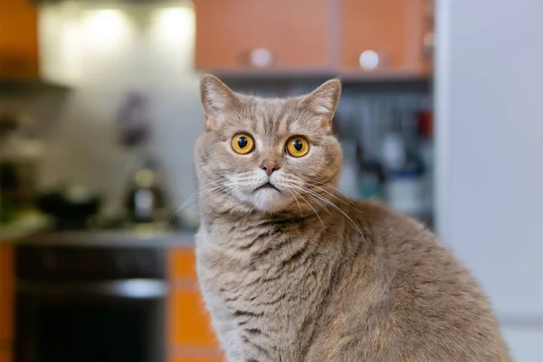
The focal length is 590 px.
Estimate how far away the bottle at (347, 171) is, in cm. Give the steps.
Opposite edges: (348, 139), (348, 195)
Physical size: about 23.5 cm
Apparent size = 195 - 139 = 56 px
Distance = focal length * physical size / apparent size = 590 * 23.5 / 56 = 247.6 cm
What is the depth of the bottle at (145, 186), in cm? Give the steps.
Opposite edges: (147, 160), (162, 220)
Physical size: about 26.8 cm
Apparent size = sqrt((162 - 147)^2 + (220 - 160)^2) = 62 px
Distance = focal length * physical size / apparent size = 590 * 26.8 / 62 = 255.0 cm
